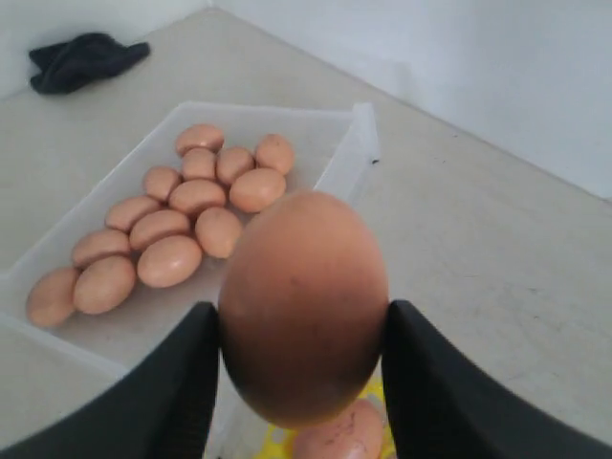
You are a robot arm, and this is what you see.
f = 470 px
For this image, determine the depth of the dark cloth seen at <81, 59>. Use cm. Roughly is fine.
78 cm

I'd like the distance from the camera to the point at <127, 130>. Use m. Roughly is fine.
0.67 m

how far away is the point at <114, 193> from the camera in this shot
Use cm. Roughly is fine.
50 cm

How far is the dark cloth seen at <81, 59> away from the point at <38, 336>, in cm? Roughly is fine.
52 cm

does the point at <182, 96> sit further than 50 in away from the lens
no

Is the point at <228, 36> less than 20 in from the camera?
no

